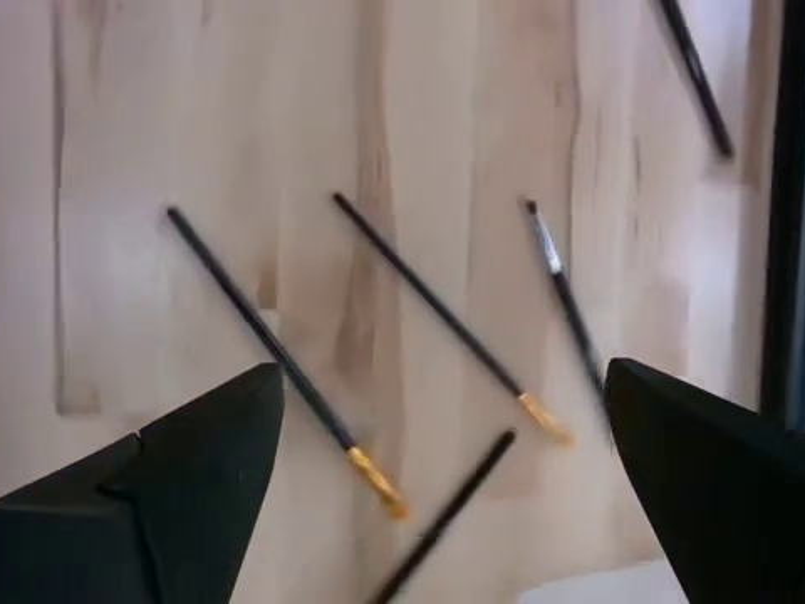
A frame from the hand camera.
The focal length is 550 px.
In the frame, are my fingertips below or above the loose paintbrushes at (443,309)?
Below

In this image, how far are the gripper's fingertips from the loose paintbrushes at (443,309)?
Approximately 0.16 metres

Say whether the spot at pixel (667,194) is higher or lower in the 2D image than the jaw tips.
Higher

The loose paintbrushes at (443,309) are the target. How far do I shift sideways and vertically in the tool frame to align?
0.01 metres to the right; 0.04 metres down

